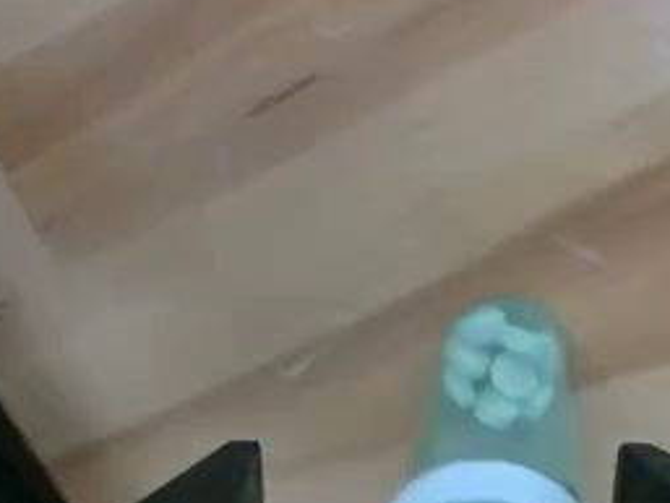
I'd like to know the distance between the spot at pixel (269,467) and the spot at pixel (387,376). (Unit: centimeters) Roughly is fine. It's about 3 centimeters.
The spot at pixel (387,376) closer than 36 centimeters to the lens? yes
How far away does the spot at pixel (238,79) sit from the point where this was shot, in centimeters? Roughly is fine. Roughly 15 centimeters from the viewpoint.
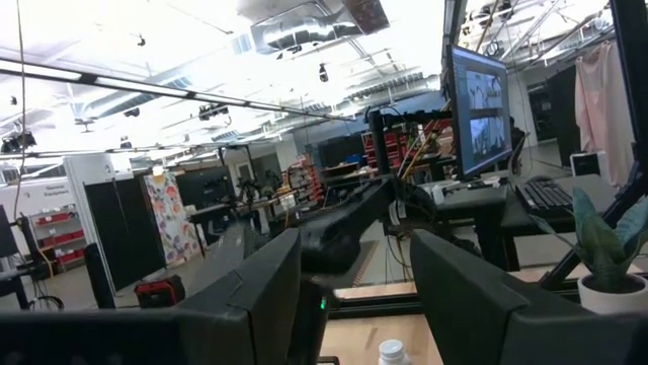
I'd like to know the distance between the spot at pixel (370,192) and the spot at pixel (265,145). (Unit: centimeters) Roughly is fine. It's about 480 centimeters.
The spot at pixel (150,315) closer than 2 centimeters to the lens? no
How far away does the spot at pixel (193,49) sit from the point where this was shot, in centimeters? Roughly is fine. Roughly 318 centimeters from the viewpoint.
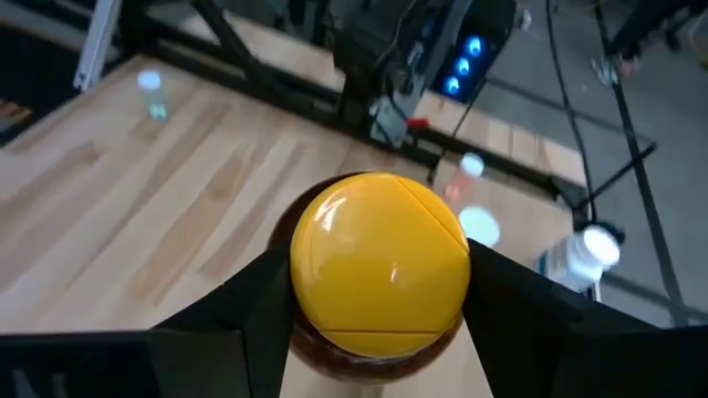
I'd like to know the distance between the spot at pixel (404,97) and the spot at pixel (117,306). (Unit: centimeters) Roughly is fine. It's about 43 centimeters.
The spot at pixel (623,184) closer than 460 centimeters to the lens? yes
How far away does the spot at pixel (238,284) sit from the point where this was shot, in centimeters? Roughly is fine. Roughly 7 centimeters from the viewpoint.
